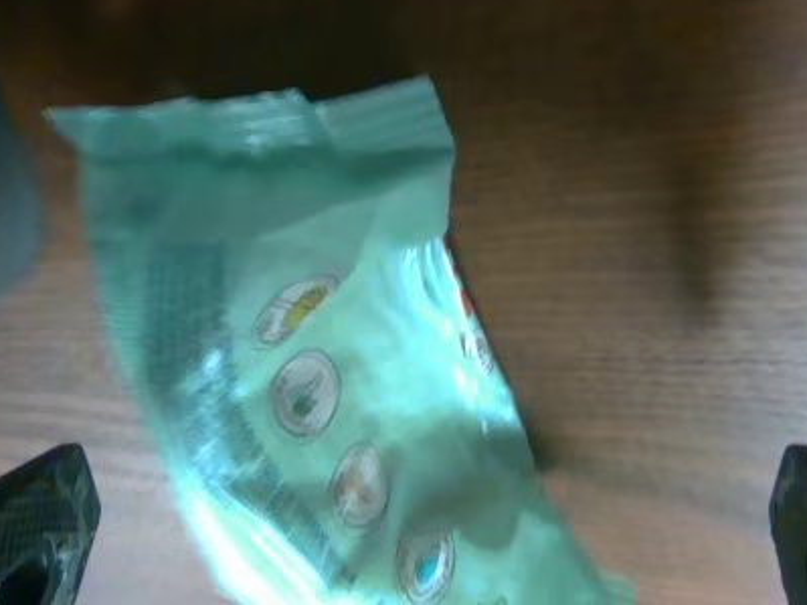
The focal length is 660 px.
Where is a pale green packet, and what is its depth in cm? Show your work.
Position in the image: (356, 440)
Edges: (152, 427), (469, 305)
Apparent size = √((469 − 152)² + (427 − 305)²) = 340 px
Physical size ≈ 5.6 cm
Depth = focal length × physical size / apparent size = 660 × 5.6 / 340 = 10.9 cm
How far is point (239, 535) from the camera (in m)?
0.093
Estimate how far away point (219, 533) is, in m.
0.094
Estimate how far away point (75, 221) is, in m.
0.152
